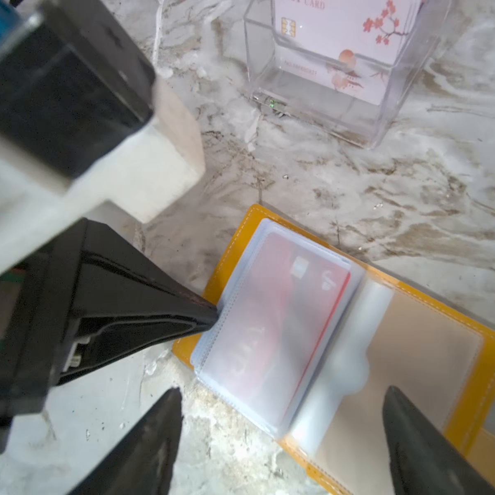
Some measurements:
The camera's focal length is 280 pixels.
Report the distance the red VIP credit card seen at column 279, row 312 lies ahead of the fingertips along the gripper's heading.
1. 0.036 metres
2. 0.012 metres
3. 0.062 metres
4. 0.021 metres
3

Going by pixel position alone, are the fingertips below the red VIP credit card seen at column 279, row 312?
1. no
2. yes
2

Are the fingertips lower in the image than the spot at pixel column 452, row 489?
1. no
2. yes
1

